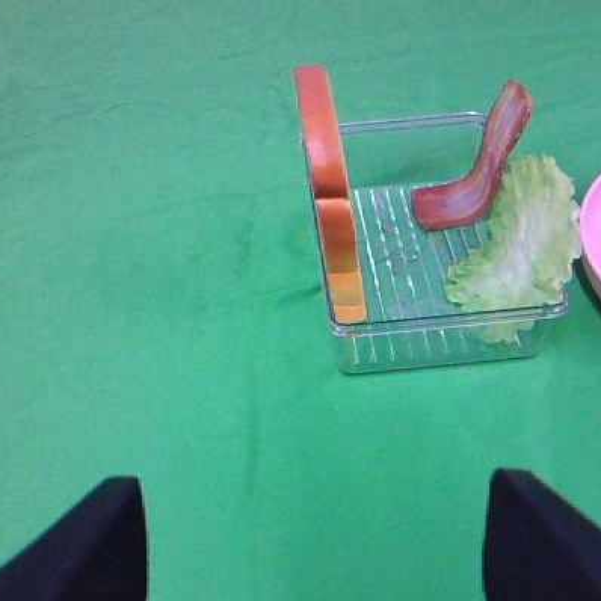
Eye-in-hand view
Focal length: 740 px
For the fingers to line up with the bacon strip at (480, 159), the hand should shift 12.5 centimetres right.
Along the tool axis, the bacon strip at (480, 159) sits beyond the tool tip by 42.6 centimetres.
